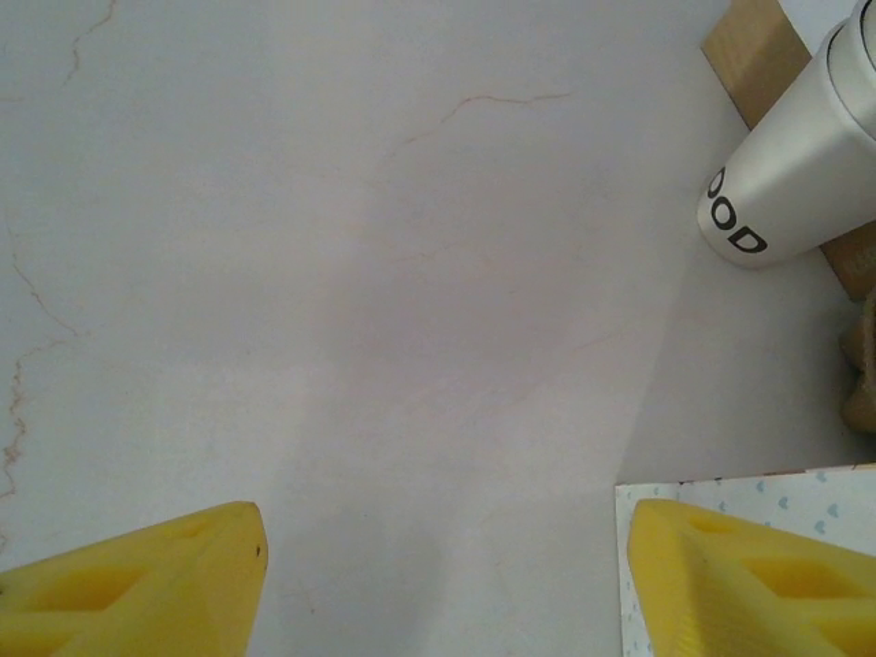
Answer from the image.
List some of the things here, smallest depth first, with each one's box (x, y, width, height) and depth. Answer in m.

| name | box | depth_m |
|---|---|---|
| white patterned box | [616, 465, 260, 192] | 0.140 |
| white paper cup | [698, 30, 178, 238] | 0.247 |
| brown cardboard piece | [702, 0, 174, 300] | 0.336 |

